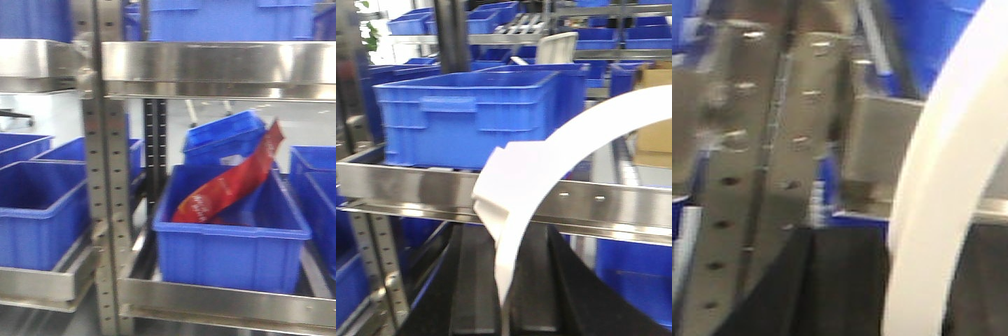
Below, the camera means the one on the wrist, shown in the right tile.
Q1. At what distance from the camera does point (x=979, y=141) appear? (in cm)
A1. Approx. 8.8 centimetres

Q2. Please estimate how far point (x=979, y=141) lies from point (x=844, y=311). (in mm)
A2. Approx. 26 millimetres

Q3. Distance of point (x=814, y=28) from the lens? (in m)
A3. Approx. 0.635 metres

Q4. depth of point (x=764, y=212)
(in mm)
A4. Approx. 694 millimetres

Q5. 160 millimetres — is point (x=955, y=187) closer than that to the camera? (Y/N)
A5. Y

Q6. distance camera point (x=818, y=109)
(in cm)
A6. Approx. 66.5 centimetres

